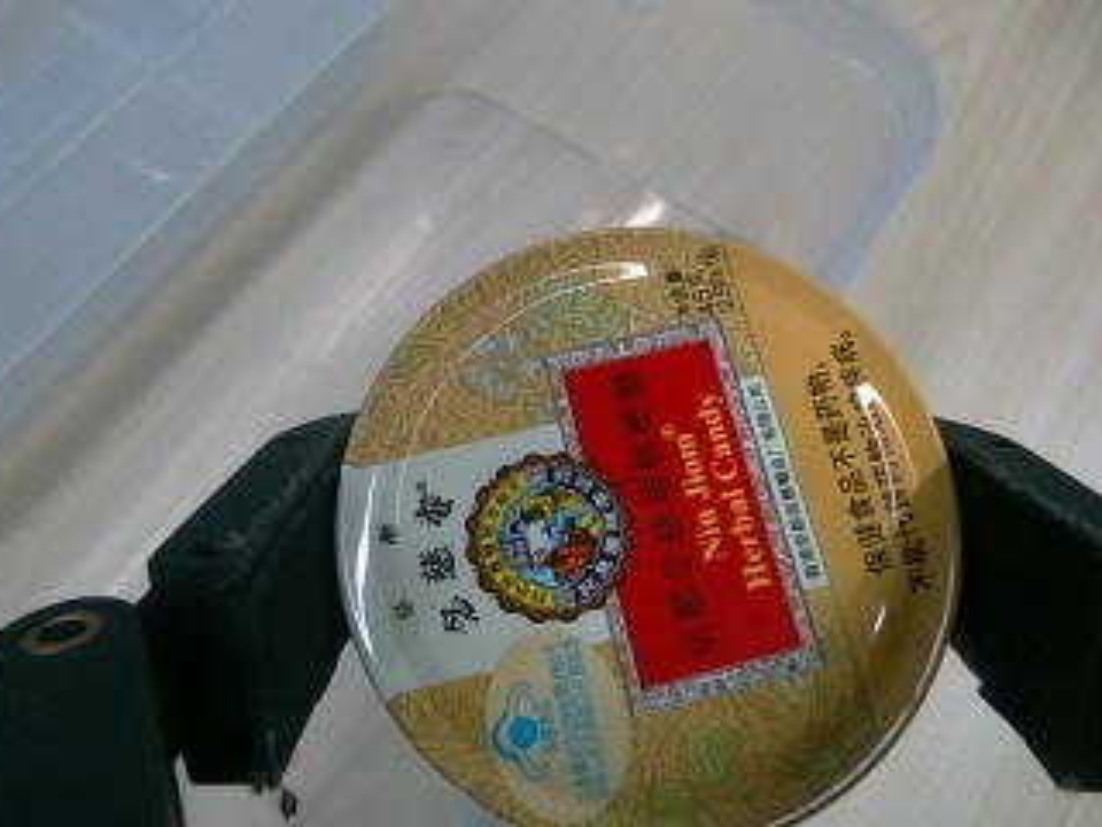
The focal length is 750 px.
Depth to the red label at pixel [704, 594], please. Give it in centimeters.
Roughly 8 centimeters.
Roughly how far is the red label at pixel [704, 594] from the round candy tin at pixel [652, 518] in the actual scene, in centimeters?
Roughly 1 centimeter.
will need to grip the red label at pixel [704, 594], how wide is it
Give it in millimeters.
Roughly 14 millimeters.
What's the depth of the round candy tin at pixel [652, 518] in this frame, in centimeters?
Roughly 8 centimeters.
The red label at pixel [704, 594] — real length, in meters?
Roughly 0.03 meters.
